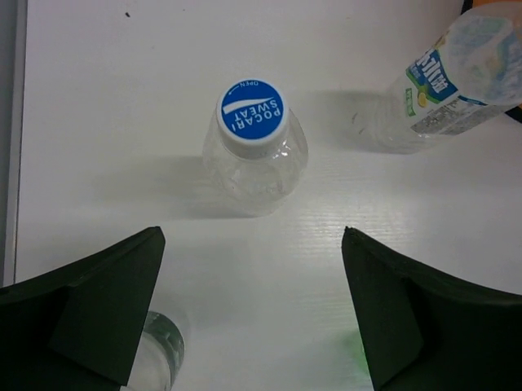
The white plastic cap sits twelve centimetres from the camera.
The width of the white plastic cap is three centimetres.
